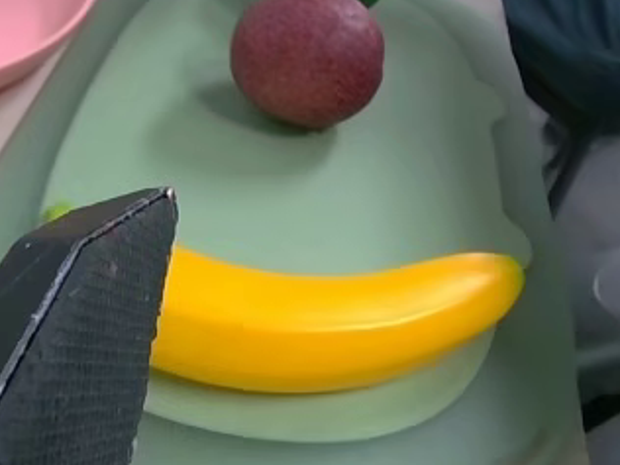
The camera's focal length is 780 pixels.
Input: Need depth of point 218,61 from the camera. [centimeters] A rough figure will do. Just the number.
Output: 34
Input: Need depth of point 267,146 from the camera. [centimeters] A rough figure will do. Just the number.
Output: 31
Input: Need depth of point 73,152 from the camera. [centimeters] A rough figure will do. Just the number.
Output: 28
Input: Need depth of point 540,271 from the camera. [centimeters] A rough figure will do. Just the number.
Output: 29
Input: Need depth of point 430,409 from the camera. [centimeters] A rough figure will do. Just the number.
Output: 24
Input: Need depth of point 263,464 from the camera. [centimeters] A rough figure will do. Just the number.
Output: 22
